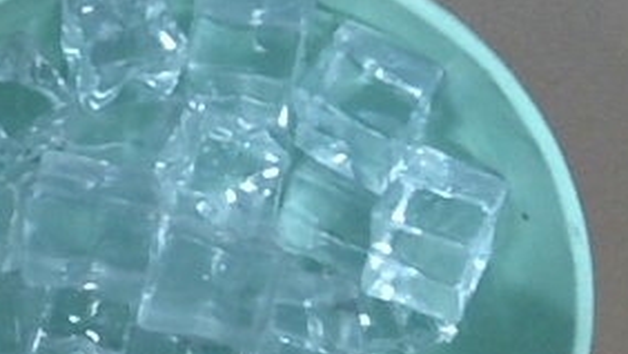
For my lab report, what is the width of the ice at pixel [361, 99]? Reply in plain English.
Measured across, the ice at pixel [361, 99] comes to 2.4 centimetres.

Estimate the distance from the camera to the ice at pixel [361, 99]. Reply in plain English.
The ice at pixel [361, 99] has a depth from the camera of 16.1 centimetres.

